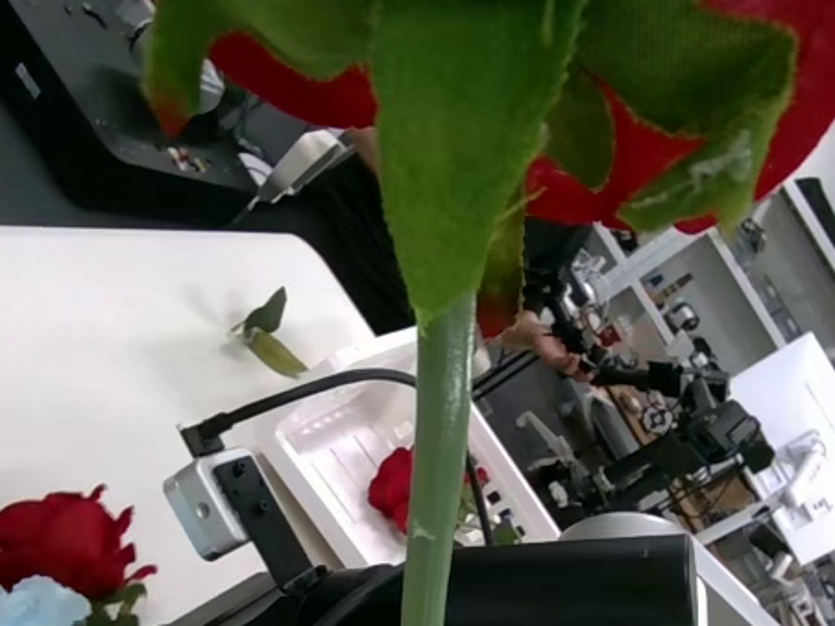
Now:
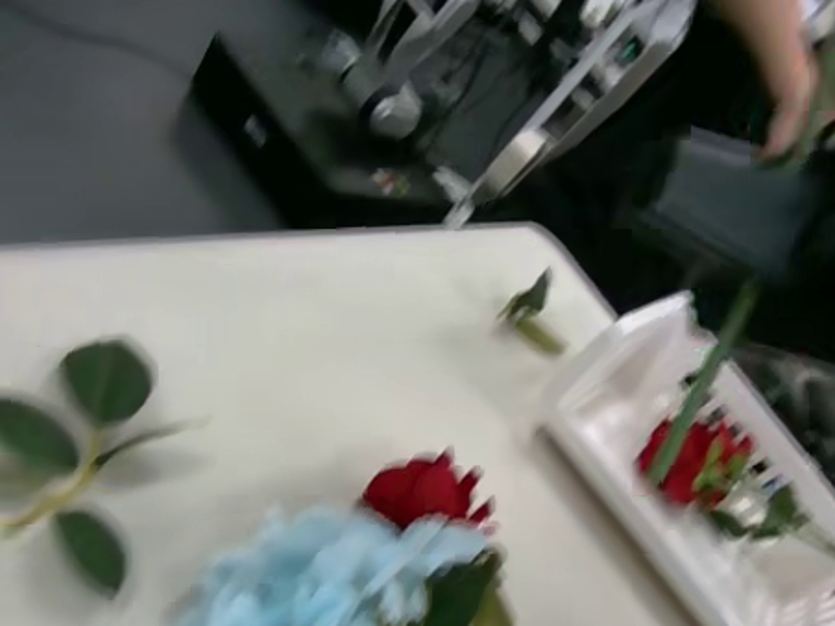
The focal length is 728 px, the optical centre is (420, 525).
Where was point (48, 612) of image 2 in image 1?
out of view
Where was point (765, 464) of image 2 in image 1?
[499, 494]
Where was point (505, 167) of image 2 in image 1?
[291, 165]
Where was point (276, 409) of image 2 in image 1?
out of view
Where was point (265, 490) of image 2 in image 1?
out of view
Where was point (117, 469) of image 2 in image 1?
out of view
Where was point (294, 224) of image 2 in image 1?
[72, 190]
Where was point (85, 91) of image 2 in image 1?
out of view
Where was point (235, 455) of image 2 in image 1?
out of view
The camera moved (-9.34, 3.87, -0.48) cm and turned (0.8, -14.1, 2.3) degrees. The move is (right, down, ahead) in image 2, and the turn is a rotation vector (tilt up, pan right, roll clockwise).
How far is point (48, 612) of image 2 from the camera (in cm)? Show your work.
Same point in image 1: out of view, so can't triangulate
Estimated depth: about 29.6 cm
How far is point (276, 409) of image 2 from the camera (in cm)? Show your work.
Same point in image 1: out of view, so can't triangulate
Estimated depth: about 45.3 cm
